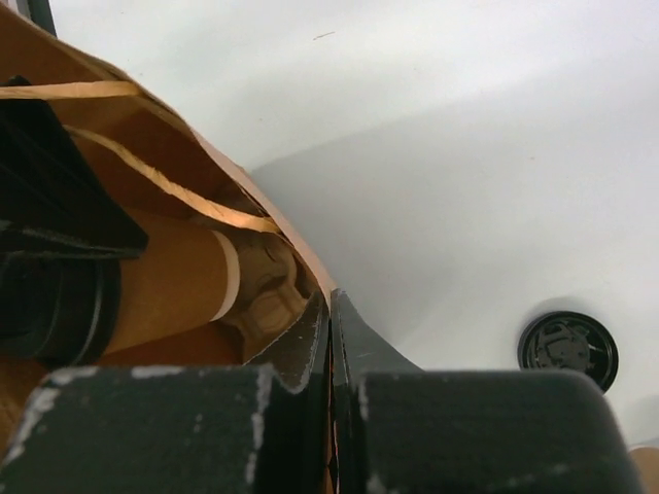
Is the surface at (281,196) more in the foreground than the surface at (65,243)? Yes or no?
No.
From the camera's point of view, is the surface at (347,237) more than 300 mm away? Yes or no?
Yes.
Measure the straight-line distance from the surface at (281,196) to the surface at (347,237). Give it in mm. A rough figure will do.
87 mm.
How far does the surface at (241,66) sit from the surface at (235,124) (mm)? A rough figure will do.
70 mm.
